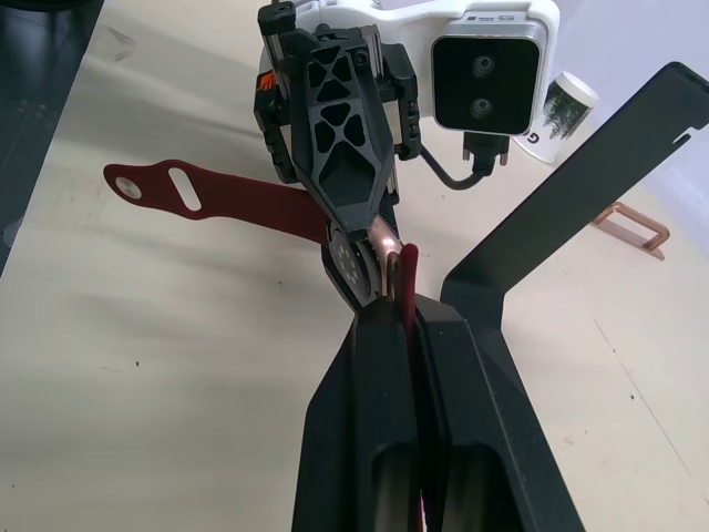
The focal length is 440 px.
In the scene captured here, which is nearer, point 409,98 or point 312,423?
point 312,423

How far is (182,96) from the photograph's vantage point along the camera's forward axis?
30.5cm

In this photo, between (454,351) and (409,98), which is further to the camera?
(409,98)

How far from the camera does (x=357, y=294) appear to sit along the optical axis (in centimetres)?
12.4

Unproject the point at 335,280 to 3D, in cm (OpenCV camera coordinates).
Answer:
(-0.7, 0.5, 14.4)

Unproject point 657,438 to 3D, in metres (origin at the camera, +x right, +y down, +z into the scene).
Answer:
(0.214, 0.122, 0.307)

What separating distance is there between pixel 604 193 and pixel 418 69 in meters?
0.13

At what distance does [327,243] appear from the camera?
145 mm

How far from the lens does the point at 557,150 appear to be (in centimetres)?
58.3

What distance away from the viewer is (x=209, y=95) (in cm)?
32.1

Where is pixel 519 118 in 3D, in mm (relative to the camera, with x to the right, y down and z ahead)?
(70, -64, 186)

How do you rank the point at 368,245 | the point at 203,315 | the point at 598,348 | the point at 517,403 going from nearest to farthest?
the point at 517,403, the point at 368,245, the point at 203,315, the point at 598,348

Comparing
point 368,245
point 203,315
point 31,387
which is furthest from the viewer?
point 203,315

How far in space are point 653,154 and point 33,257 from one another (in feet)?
0.95

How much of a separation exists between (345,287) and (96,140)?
195 mm

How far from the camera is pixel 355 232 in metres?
0.11

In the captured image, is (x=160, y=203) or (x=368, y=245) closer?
(x=368, y=245)

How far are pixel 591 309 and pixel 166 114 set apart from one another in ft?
1.23

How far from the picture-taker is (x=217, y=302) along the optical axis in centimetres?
21.0

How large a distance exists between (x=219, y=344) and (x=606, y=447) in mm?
248

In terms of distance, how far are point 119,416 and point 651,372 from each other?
1.293 feet

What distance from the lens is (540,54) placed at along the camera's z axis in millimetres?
165

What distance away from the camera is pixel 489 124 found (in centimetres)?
19.3
